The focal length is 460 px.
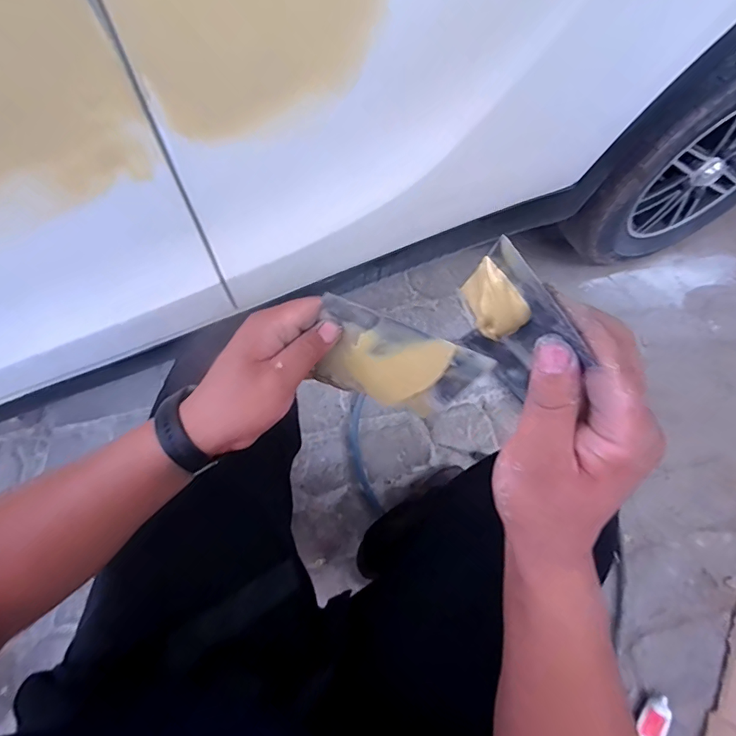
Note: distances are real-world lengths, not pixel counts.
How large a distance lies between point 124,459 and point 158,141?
1.010ft

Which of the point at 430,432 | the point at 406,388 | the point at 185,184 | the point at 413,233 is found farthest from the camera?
the point at 430,432

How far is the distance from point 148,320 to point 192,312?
5.8 cm

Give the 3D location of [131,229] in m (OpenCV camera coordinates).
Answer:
(-0.269, -0.157, 0.520)

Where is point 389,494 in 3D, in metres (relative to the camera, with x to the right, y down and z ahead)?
(0.044, 0.257, 0.925)

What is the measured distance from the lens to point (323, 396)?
3.300ft

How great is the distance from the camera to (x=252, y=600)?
0.459m

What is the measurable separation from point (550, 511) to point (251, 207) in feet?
1.595

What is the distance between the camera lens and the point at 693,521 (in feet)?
2.962

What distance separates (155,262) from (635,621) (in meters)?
0.980

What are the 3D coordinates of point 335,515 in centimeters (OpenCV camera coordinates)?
(-6.5, 29.4, 90.8)

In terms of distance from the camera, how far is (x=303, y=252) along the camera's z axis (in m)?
0.649

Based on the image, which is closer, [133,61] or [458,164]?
[133,61]

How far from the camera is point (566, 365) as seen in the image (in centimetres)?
22.7

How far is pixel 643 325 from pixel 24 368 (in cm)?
123.4

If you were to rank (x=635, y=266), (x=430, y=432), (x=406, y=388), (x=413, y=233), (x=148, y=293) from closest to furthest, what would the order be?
(x=406, y=388)
(x=148, y=293)
(x=413, y=233)
(x=430, y=432)
(x=635, y=266)

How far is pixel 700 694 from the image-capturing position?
79.1 centimetres

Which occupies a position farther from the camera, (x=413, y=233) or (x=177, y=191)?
(x=413, y=233)

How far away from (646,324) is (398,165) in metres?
0.826

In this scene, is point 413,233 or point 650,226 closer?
point 413,233

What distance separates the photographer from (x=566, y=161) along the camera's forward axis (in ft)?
2.365

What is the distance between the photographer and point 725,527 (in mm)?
897

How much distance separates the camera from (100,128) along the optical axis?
0.413 metres
